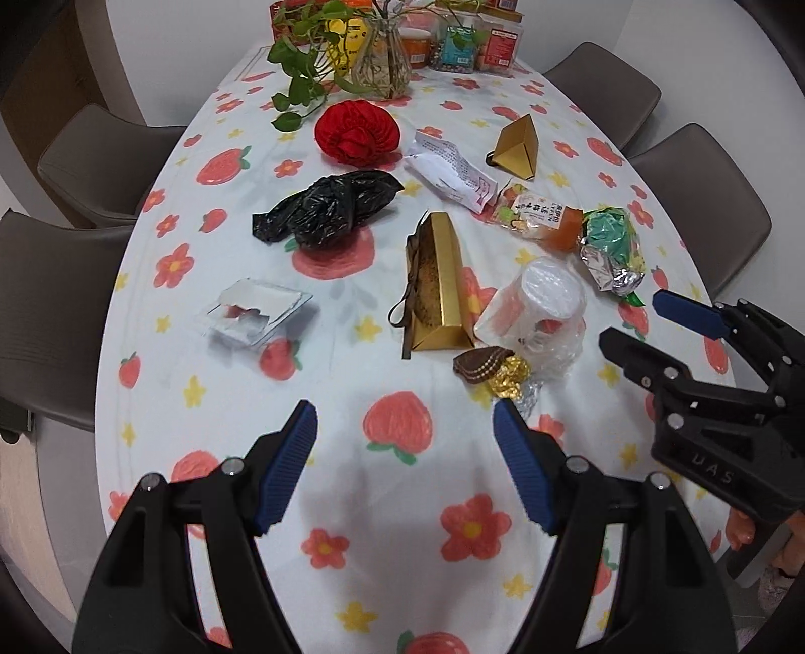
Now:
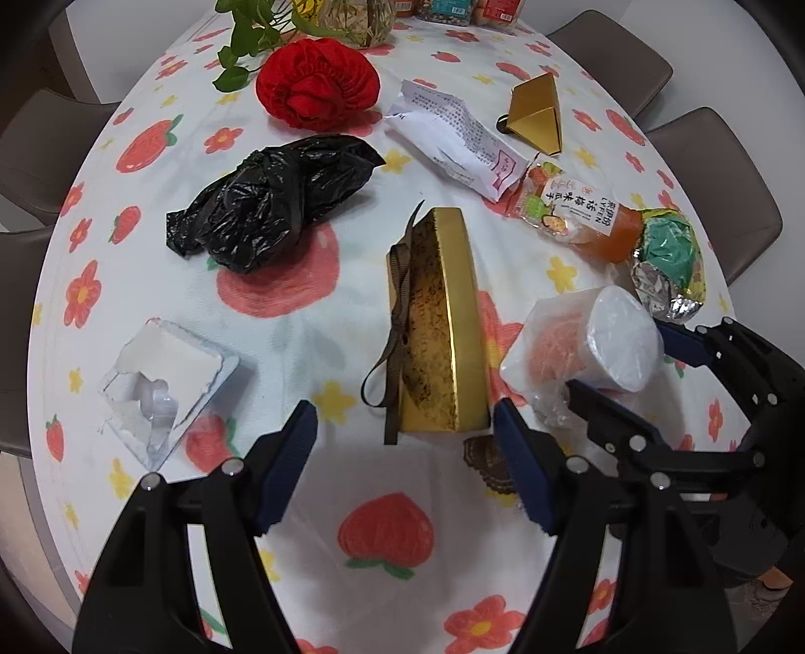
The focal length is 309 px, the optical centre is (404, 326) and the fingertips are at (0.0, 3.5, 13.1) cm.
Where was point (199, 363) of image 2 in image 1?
[284, 298]
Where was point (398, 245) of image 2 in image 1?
[411, 236]
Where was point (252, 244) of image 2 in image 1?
[324, 230]
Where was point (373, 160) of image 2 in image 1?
[396, 186]
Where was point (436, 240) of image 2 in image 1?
[432, 230]
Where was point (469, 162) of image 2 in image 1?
[460, 186]
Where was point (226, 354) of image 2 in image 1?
[303, 293]
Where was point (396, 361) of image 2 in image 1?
[410, 301]
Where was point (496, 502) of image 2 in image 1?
[478, 406]
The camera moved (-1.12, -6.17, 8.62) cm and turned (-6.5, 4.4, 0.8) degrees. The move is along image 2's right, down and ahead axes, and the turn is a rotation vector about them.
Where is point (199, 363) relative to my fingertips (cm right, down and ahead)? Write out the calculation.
Match in image 1: (284, 298)
Lens distortion: too large to triangulate
Depth by eye: about 12.1 cm
Right of the camera: about -9.6 cm
Down from the camera: about 1.8 cm
Offset = (right, down, depth) - fingertips = (-9.6, 1.8, 12.1) - (0.0, 3.5, 13.1) = (-9.6, -1.7, -1.0) cm
Between the fingers? no
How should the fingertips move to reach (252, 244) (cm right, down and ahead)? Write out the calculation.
Match in image 1: (324, 230)
Lens distortion: large, but it mostly cancels out here
Without the rotation = (324, 230) rotated by (6.5, -4.4, -0.8) degrees = (292, 188)
Disparity in y = 188 - 244 = -56 px
Pixels from centre = 188 - 326 = -138 px
Depth = (focal length * move down - pixels from centre * move ahead) / disparity = (309 * (-6.17) - (-138) * 8.62) / (-56) = (-1906.53 - (-1189.56)) / (-56) = -716.97 / (-56) = 12.8 cm
Right of the camera: about -7.0 cm
Down from the camera: about -3.9 cm
Offset = (right, down, depth) - fingertips = (-7.0, -3.9, 12.8) - (0.0, 3.5, 13.1) = (-7.0, -7.4, -0.3) cm
Between the fingers? no
